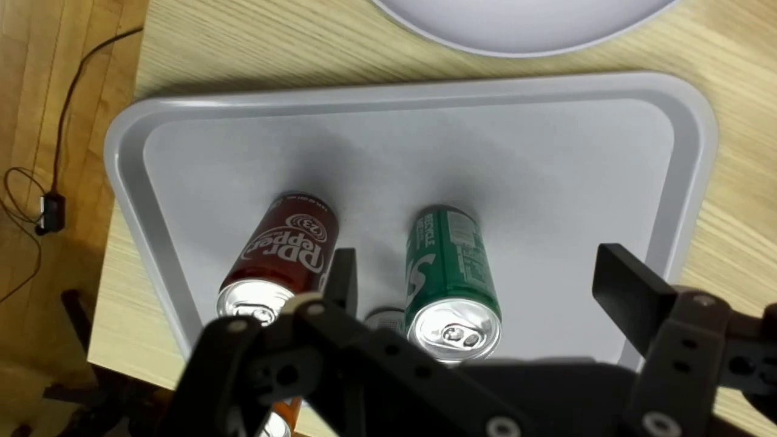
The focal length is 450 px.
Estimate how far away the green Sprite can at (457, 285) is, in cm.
27.1
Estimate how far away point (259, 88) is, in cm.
29.9
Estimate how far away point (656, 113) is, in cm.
28.6
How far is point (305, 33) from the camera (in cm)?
27.9
